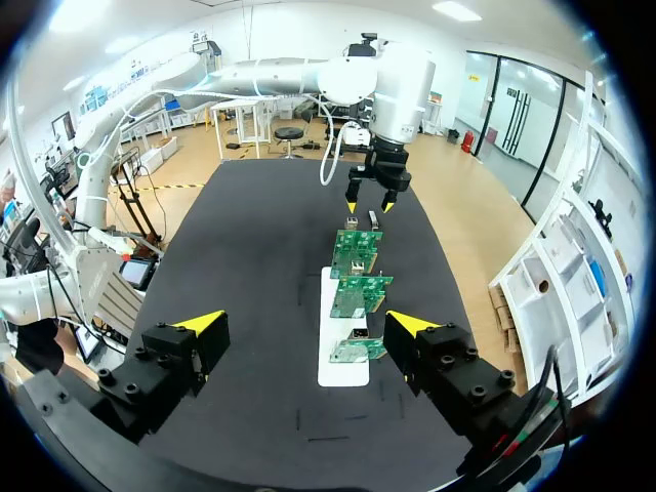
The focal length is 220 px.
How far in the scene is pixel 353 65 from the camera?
0.911 feet

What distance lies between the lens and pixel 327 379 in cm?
27.9

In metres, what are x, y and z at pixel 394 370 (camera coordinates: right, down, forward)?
(0.130, 0.214, 0.288)

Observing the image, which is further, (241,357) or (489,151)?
(489,151)

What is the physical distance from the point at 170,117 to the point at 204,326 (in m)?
5.278

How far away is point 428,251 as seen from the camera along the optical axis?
0.470 meters

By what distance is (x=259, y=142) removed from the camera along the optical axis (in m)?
2.727

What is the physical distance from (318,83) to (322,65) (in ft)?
0.124

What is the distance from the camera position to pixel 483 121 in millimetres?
2812

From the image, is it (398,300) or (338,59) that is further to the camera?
(398,300)

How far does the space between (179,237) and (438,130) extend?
192.86 inches

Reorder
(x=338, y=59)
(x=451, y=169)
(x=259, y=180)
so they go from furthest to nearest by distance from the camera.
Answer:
(x=451, y=169)
(x=259, y=180)
(x=338, y=59)

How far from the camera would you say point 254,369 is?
286mm

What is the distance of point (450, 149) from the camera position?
3147mm

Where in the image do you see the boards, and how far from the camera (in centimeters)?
(356, 281), 25.5 centimeters

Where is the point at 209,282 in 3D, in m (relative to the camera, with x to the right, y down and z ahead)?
(-0.208, 0.086, 0.391)

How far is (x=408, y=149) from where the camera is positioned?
9.338ft

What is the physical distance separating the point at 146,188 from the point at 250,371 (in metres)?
2.739
